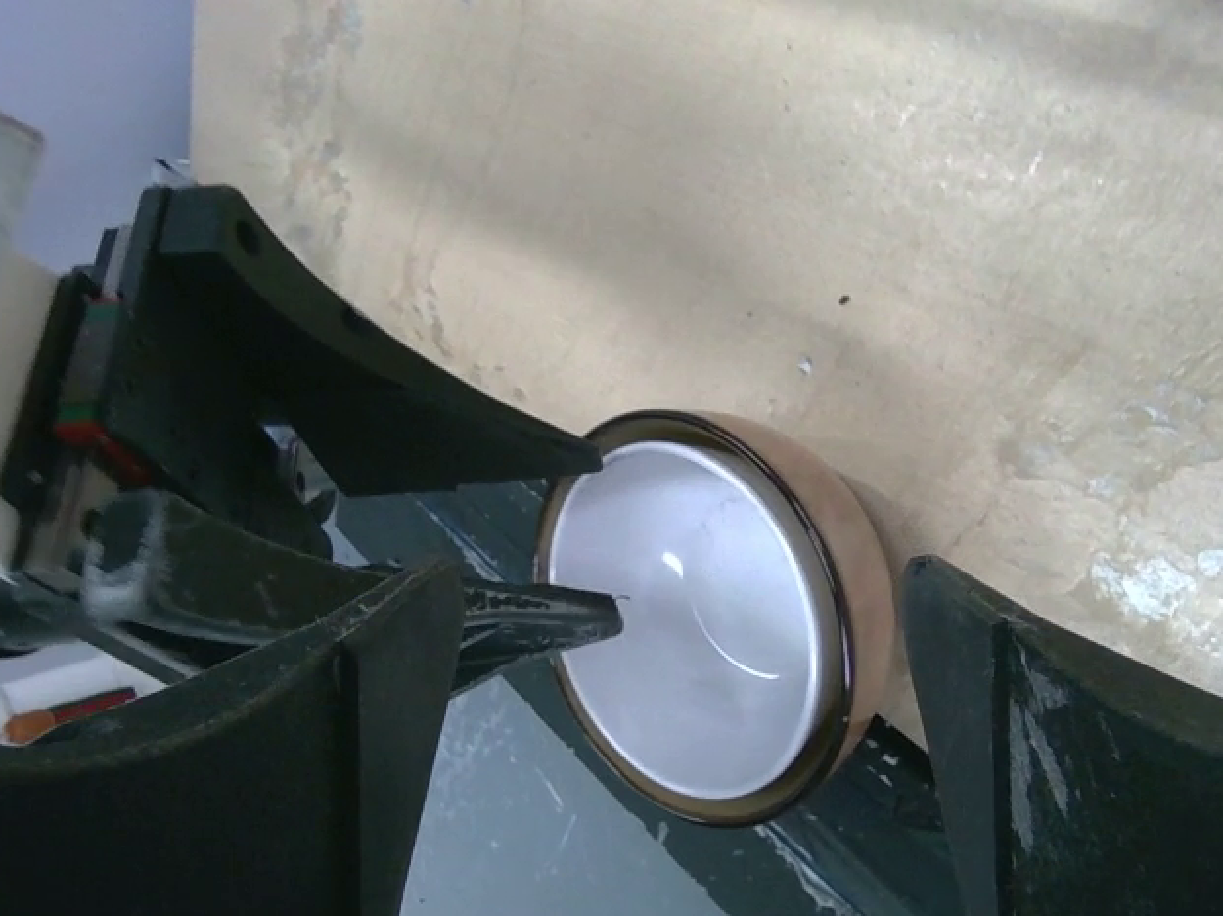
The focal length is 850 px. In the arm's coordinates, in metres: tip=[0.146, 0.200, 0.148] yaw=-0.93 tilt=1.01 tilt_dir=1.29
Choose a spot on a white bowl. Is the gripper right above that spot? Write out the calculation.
White bowl: pixel (678, 539)
Where the gripper would land: (1017, 482)
Error right in the picture ~ -0.090 m
Error up in the picture ~ -0.022 m
Picture right, in the arm's axes = (cos(yaw), sin(yaw)) = (cos(-0.93), sin(-0.93)) = (0.598, -0.802)
Picture up, in the arm's axes = (-sin(yaw), cos(yaw)) = (0.802, 0.598)
Move = error right * picture right + error up * picture up = -0.090 * (0.598, -0.802) + (-0.022) * (0.802, 0.598) = (-0.071, 0.059) m
New position = tip + move = (0.146, 0.200) + (-0.071, 0.059) = (0.075, 0.259) m
Length of the move = sqrt((-0.071)**2 + 0.059**2) = 0.092 m
Lined up (within 0.02 m)? 0.092 >= 0.02, so no
